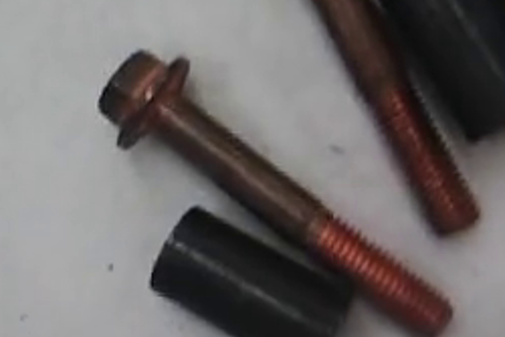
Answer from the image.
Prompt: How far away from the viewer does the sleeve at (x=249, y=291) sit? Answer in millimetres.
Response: 172 millimetres

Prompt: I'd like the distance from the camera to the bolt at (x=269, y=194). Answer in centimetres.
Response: 17.7 centimetres

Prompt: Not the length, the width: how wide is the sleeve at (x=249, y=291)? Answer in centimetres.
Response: 1.7 centimetres

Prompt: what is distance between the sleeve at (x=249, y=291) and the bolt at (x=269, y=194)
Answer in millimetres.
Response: 18 millimetres

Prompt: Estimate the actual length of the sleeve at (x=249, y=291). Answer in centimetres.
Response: 3.3 centimetres

